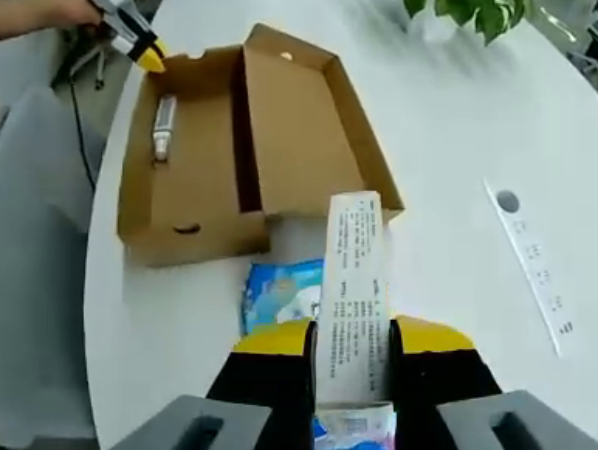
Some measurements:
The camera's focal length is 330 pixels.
I'd like the distance from the camera to the point at (515,335). (in centimetres) 32.0 cm
Is the blue packet at (278,295) or is the long white strip at (538,261) the farther one from the camera? the long white strip
Verify: the point at (330,6) has smaller depth from the camera than the white printed soft pack at (355,276). Reply YES or NO. NO
Give me the range from the camera to the point at (302,90). (in centimetres) 44.7 cm
I need to know: is the point at (330,121) nearer the camera than the point at (525,65) is? Reply YES or NO. YES
Distance between the long white strip at (538,261) and the point at (163,62) please
(in centimetres) 61.9 cm
Looking at this photo, what's the depth of the point at (380,191)? (in centimetres) 38.6 cm
How far does the blue packet at (278,295) sit from the white printed soft pack at (355,276)? (in centimetres) 20.0 cm
